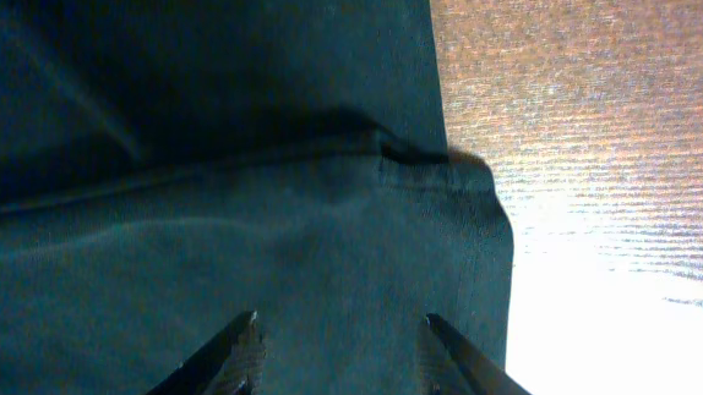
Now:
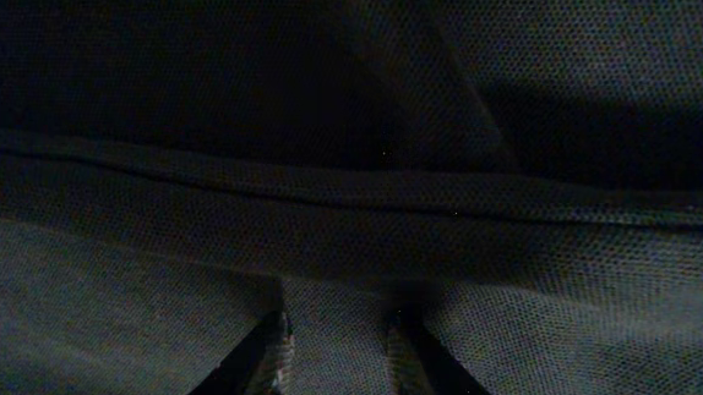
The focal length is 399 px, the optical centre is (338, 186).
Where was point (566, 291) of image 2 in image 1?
[208, 212]
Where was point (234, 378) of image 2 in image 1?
on the gripper
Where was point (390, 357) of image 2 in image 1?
on the gripper
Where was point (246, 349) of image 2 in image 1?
on the gripper
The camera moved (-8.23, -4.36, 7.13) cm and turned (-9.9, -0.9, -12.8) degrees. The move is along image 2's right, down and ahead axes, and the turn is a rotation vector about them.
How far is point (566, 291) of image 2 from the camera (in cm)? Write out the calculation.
In image 1: (208, 212)
Lens distortion: small
Corrected for the turn = (208, 212) rotated by (9.9, 0.9, 12.8) degrees = (219, 114)
Parallax in x = 219 − 566 = -347 px
Pixels from centre = 219 − 338 = -119 px
Depth = (focal length × move right − pixels from centre × move ahead) ÷ parallax = (399 × (-8.23) − (-119) × 7.13) ÷ (-347) = (-3283.77 − (-848.47)) ÷ (-347) = -2435.3 ÷ (-347) = 7.0 cm
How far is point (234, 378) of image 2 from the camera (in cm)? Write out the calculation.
In image 1: it moves with the camera, so can't triangulate
Depth ≈ 6.2 cm
